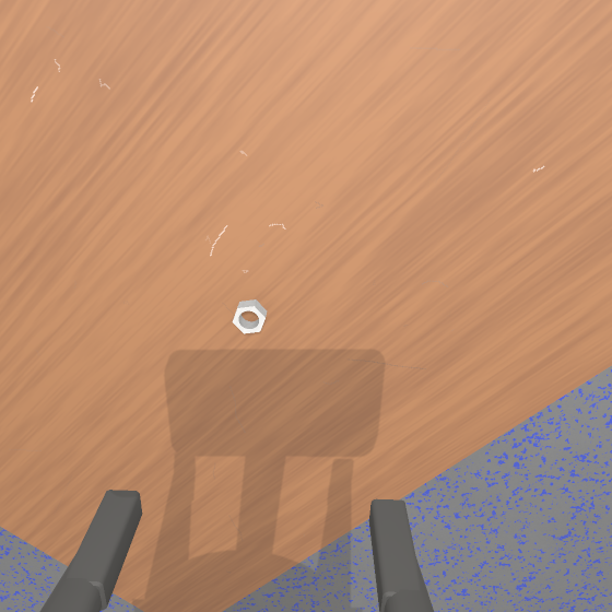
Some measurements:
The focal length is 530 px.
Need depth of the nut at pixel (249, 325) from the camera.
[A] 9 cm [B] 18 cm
B
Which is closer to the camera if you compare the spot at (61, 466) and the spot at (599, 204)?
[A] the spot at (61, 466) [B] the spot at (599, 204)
B
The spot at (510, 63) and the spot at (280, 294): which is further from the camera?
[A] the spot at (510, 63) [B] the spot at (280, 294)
B
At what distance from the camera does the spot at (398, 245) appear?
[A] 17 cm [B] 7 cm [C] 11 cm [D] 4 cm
A
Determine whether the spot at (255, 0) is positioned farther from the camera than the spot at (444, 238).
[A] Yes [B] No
B
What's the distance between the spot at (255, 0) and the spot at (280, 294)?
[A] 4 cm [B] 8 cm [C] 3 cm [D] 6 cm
B
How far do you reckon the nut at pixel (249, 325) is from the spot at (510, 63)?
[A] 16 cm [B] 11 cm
B
